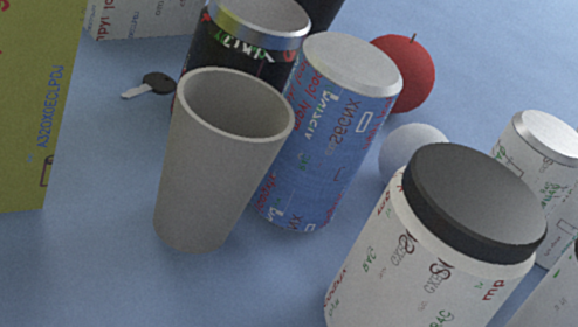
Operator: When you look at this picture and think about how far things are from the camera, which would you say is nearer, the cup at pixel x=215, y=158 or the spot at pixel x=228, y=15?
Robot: The cup at pixel x=215, y=158.
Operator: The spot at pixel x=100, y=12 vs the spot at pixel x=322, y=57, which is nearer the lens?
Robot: The spot at pixel x=322, y=57.
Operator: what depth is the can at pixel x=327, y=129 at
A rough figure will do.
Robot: About 40 centimetres.
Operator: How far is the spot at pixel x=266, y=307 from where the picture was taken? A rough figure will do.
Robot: About 40 centimetres.
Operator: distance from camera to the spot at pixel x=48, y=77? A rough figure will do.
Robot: About 34 centimetres.
